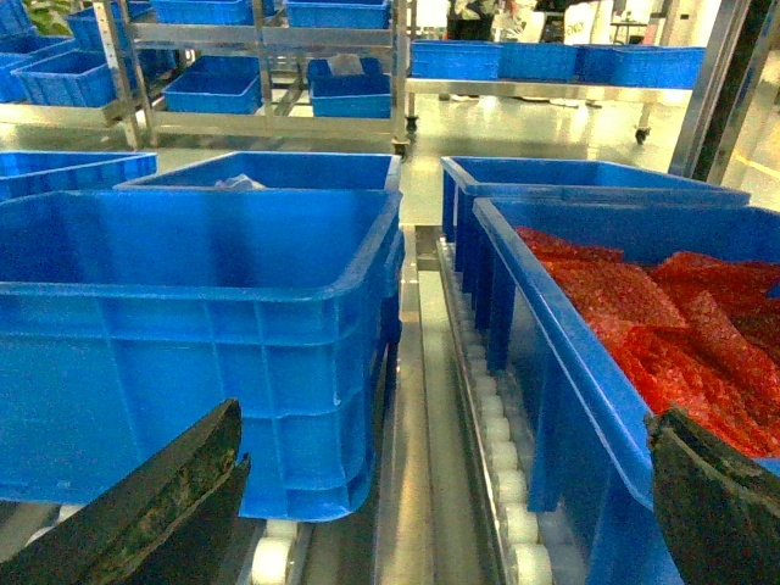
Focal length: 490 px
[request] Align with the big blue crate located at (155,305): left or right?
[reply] left
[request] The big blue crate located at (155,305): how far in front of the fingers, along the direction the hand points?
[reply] about 15.0cm
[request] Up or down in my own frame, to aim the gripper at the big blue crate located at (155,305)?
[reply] down
